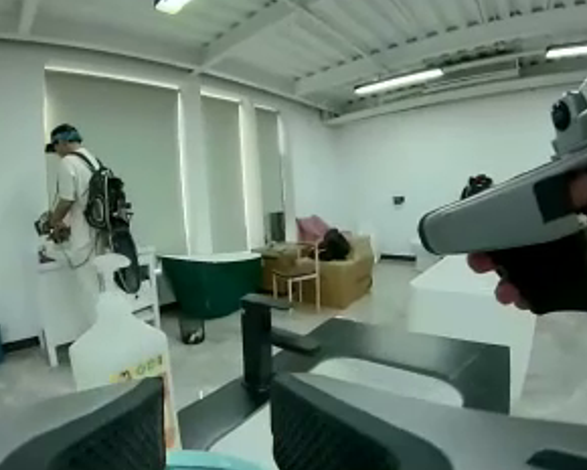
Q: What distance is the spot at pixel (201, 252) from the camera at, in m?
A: around 3.228 m
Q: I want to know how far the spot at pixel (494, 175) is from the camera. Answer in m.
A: around 4.215 m
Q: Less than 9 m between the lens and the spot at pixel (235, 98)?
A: yes
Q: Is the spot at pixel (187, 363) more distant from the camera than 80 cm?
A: yes
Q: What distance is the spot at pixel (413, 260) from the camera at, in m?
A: around 5.053 m
